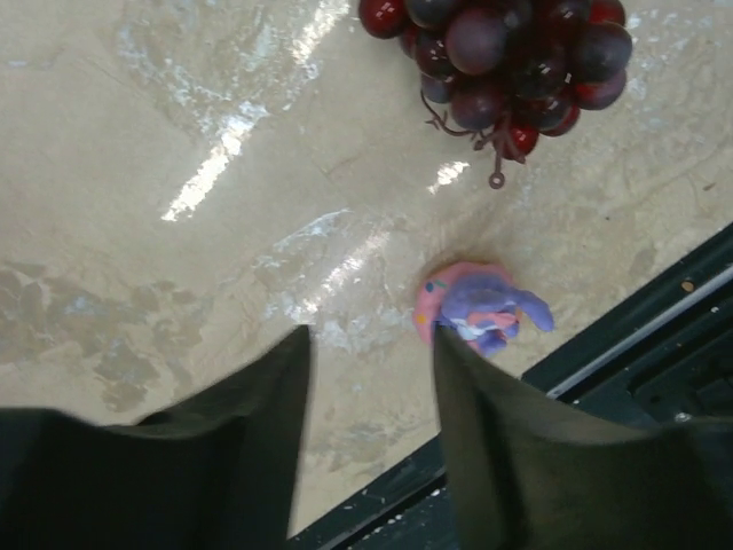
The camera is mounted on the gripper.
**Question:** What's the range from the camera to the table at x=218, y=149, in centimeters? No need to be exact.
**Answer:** Around 23 centimeters.

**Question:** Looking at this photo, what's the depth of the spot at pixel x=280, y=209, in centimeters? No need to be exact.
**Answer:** Around 25 centimeters.

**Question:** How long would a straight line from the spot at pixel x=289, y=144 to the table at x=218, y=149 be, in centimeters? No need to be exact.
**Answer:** Around 4 centimeters.

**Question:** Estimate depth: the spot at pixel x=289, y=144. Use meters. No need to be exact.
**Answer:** Around 0.23 meters.

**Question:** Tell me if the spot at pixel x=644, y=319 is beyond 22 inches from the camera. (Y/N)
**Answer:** N.

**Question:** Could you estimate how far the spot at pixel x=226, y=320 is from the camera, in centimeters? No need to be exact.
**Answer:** Around 28 centimeters.

